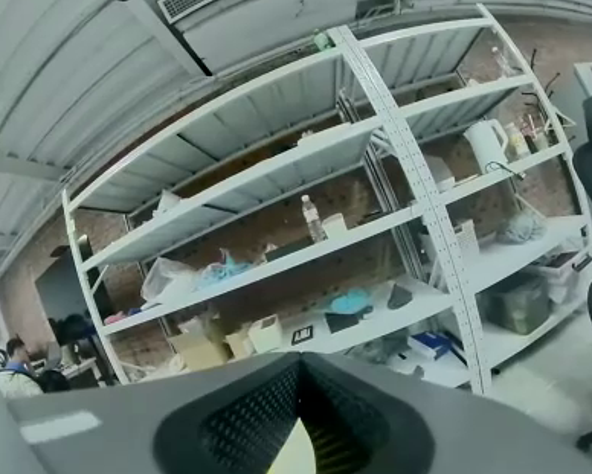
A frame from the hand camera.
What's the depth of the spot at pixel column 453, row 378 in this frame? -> about 2.8 feet
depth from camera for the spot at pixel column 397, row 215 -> about 2.9 feet
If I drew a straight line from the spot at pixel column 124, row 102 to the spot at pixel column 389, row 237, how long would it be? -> about 8.4 feet
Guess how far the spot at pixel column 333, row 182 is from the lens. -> about 5.1 feet
